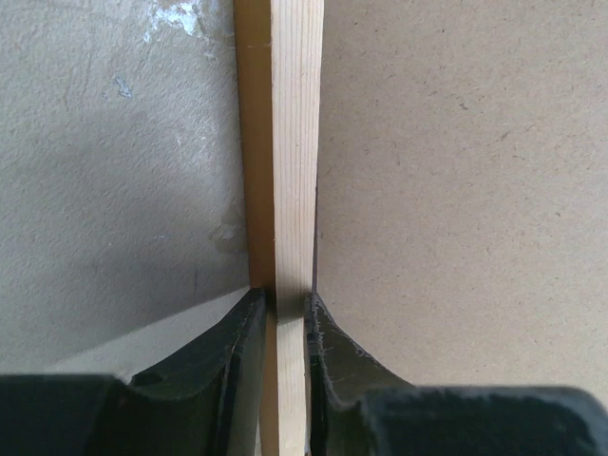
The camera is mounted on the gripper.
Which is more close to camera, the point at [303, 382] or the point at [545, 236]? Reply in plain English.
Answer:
Between the point at [303, 382] and the point at [545, 236], the lens is nearest to the point at [303, 382].
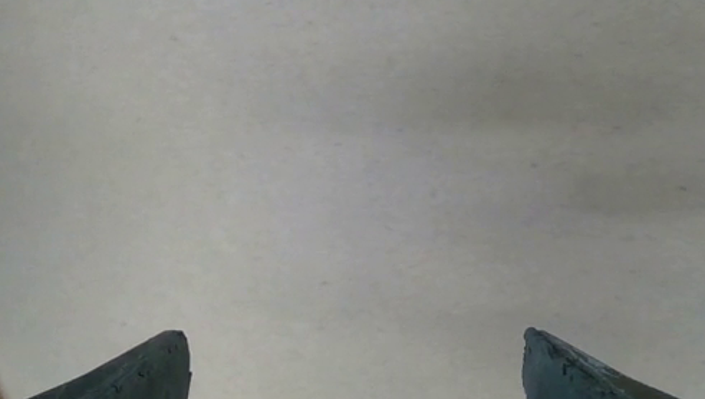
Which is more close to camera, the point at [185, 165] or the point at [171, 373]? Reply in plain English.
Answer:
Between the point at [185, 165] and the point at [171, 373], the lens is nearest to the point at [171, 373].
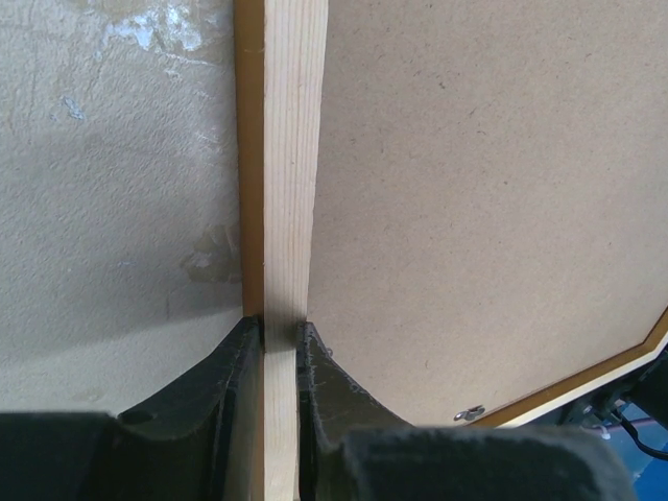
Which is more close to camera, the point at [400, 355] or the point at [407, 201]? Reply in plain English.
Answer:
Between the point at [400, 355] and the point at [407, 201], the lens is nearest to the point at [407, 201].
